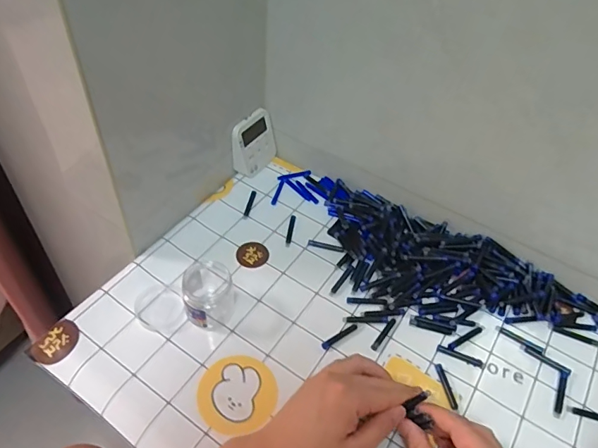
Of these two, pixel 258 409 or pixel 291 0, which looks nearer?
pixel 258 409

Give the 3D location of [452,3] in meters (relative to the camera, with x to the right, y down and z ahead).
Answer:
(0.147, -0.212, 0.454)

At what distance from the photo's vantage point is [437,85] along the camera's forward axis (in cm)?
52.2

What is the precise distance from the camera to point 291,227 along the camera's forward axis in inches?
24.24

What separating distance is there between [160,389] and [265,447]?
0.437 ft

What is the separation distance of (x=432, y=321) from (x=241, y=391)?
228mm

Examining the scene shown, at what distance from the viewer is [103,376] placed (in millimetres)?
459

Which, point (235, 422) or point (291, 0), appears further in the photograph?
point (291, 0)

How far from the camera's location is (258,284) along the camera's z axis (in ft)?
1.80

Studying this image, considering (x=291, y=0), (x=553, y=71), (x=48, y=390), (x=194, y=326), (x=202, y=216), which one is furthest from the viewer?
(x=48, y=390)

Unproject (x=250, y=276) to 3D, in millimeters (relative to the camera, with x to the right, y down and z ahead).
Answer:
(-58, 63, 555)

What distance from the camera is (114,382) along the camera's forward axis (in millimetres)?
456

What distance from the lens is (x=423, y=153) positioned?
0.59 metres

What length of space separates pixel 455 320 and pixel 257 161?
0.35m

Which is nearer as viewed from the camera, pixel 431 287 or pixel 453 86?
pixel 453 86

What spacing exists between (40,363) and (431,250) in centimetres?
45.4

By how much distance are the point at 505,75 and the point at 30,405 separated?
4.281 ft

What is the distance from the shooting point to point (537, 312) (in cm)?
55.1

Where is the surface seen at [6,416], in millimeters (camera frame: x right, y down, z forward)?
(-739, 487, 1152)

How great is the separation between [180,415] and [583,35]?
49.5cm

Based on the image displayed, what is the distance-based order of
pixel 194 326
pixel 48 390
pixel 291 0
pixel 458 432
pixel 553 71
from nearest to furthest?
pixel 458 432
pixel 553 71
pixel 194 326
pixel 291 0
pixel 48 390

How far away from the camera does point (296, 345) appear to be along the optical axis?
0.50 m

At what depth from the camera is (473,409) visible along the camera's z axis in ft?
1.56
